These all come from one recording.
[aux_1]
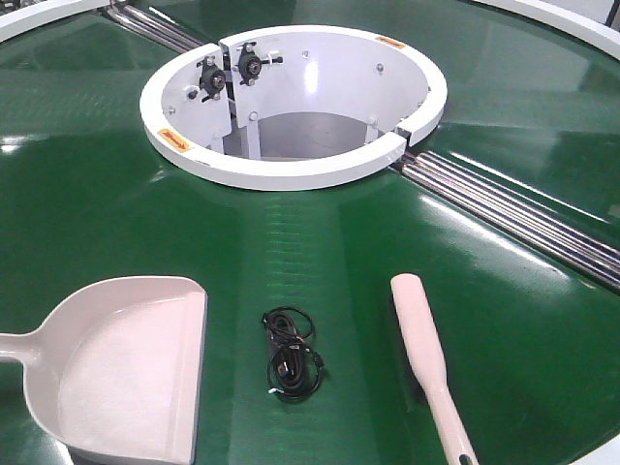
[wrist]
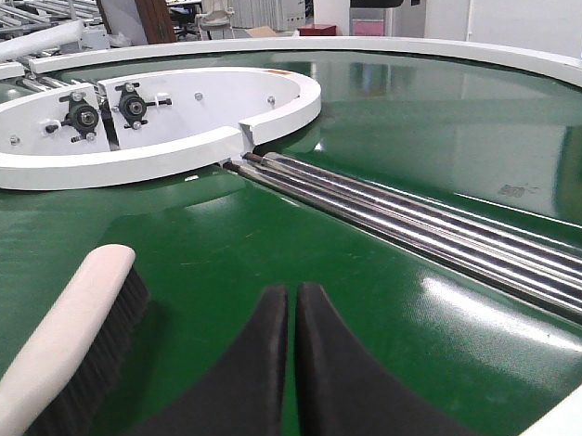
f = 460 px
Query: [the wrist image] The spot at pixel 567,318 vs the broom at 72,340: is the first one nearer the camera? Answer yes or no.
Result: No.
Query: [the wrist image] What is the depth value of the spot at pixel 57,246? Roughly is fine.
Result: Around 47 cm.
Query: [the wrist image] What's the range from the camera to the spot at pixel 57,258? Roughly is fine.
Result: Around 45 cm.
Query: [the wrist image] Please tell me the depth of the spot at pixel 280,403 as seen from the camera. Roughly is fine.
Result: Around 8 cm.
